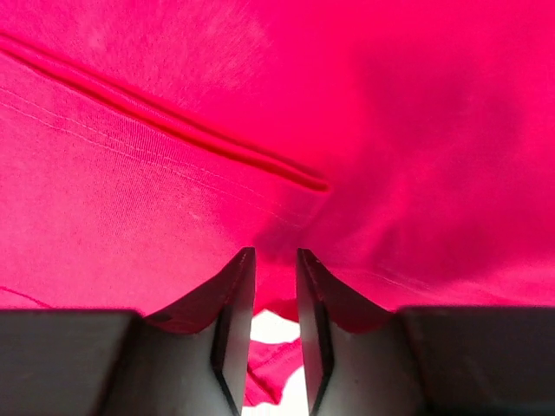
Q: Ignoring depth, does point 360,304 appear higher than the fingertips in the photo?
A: No.
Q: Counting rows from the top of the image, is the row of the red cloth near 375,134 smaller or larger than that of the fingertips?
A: Smaller.
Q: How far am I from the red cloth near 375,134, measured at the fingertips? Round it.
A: Approx. 7 cm.
